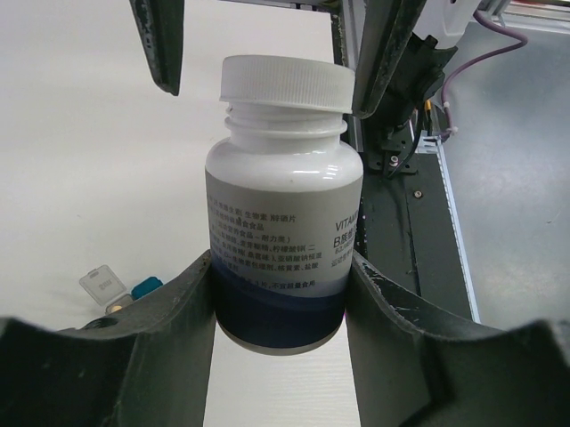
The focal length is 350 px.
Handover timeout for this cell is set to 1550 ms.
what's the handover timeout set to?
The handover timeout is 1550 ms.
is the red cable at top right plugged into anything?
That cable is purple, not red; can't see a plug.
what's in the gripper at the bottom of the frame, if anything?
It's holding a white bottle with a printed label.
What's the distance between the spot at (309,380) and the spot at (102,285)? [mm] No need to be exact.
223 mm
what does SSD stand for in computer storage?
Solid-state drive
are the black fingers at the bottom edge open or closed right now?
Partly open, closed around an object
